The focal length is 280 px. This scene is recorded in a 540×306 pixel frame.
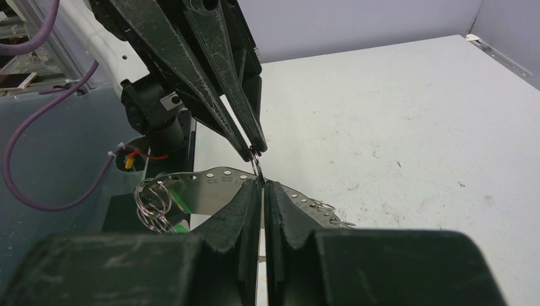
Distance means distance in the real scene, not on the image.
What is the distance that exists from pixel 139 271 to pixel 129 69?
44.3cm

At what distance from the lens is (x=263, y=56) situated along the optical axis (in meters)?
0.736

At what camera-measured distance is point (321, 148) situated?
49.7cm

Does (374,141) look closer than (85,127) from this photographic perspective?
Yes

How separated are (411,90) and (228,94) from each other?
1.871ft

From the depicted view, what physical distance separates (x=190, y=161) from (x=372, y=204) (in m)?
0.315

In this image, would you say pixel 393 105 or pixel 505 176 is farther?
pixel 393 105

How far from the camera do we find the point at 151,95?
413 mm

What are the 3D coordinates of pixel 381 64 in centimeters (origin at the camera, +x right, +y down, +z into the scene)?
(28.0, -21.8, 67.6)

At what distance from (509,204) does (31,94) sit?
104.2 centimetres

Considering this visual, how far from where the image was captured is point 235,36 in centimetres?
17.6

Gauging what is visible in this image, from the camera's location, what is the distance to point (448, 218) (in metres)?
0.386

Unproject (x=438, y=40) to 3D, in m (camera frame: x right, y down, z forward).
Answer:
(0.458, -0.301, 0.734)

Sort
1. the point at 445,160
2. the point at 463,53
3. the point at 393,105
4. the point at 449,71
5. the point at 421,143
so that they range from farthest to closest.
the point at 463,53 > the point at 449,71 > the point at 393,105 > the point at 421,143 > the point at 445,160

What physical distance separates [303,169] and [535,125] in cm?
43.3

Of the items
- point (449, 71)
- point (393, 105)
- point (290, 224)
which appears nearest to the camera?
point (290, 224)

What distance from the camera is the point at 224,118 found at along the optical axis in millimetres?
139

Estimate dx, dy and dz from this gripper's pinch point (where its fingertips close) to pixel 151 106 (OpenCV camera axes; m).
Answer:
(-0.172, -0.088, 0.264)

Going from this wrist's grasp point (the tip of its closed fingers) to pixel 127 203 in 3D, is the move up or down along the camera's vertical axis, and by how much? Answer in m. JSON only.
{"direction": "down", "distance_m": 0.064}

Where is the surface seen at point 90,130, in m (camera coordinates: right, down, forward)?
(-0.381, -0.048, 0.586)

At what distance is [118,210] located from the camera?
0.437 metres

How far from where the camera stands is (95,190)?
1.546ft

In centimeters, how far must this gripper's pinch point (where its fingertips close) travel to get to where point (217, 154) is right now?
37.2

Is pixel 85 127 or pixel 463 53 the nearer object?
pixel 85 127

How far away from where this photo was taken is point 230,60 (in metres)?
0.143

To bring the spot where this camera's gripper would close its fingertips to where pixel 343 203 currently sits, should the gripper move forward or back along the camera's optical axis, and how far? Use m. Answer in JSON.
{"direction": "forward", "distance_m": 0.268}

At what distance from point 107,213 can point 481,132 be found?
0.658 metres
